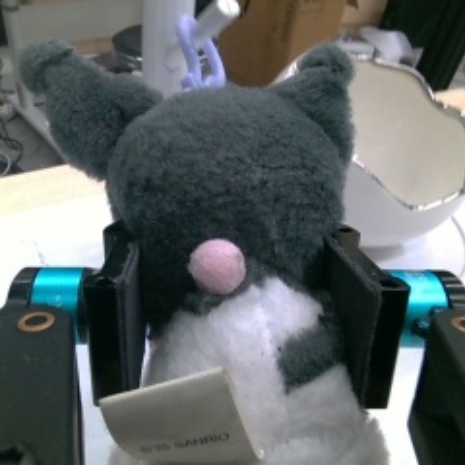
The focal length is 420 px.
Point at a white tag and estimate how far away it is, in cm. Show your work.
Pixel: (173, 421)
Edge pixels: (118, 445), (238, 413)
Size in pixels = √((238 − 118)² + (445 − 413)²) = 124 px
Physical size ≈ 2.0 cm
Depth = focal length × physical size ÷ size in pixels = 420 × 2.0 ÷ 124 = 6.8 cm
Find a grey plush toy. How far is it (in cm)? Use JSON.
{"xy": [217, 161], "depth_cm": 8.4}
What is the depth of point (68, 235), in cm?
28.1
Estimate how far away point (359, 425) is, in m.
0.08
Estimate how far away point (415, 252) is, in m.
0.28
